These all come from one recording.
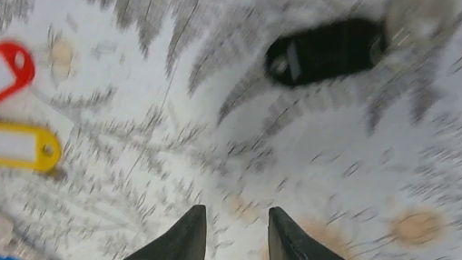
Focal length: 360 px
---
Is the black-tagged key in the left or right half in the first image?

Right.

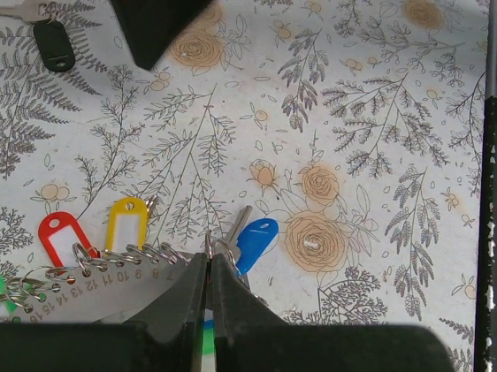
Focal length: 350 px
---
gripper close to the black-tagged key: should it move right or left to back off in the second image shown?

Right.

